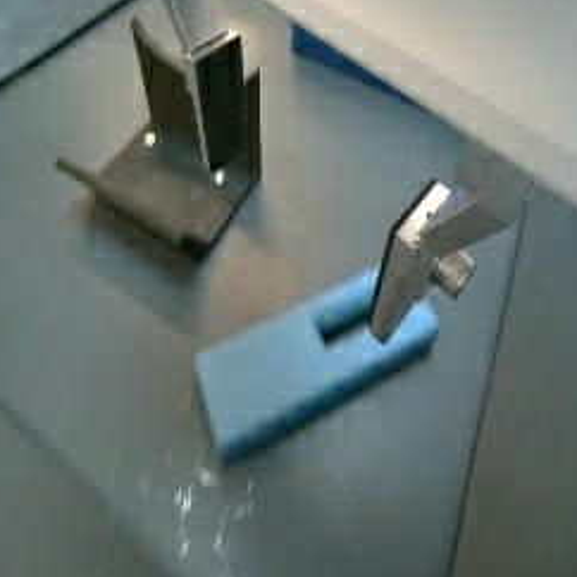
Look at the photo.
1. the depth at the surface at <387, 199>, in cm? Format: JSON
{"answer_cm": 32.1}
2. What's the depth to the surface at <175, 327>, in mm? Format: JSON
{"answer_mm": 255}
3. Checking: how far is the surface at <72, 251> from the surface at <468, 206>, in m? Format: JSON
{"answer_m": 0.285}
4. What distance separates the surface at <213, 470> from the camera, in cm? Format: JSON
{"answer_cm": 21.1}
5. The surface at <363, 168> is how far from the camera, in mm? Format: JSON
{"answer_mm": 339}
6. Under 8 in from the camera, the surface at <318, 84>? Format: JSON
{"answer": false}
